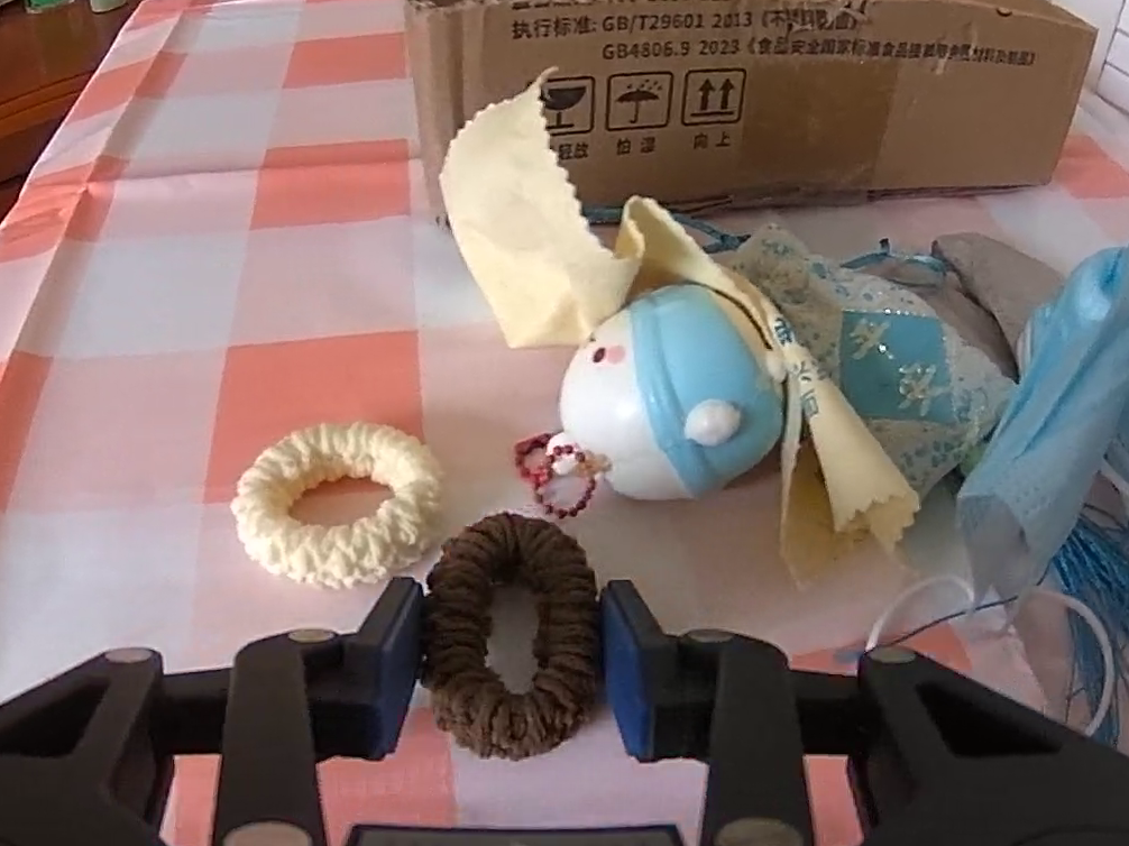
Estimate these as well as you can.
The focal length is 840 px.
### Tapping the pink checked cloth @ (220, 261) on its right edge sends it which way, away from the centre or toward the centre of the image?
away from the centre

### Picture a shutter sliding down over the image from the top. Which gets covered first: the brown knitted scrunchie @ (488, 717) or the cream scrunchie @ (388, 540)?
the cream scrunchie

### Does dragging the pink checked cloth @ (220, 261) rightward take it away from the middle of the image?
no

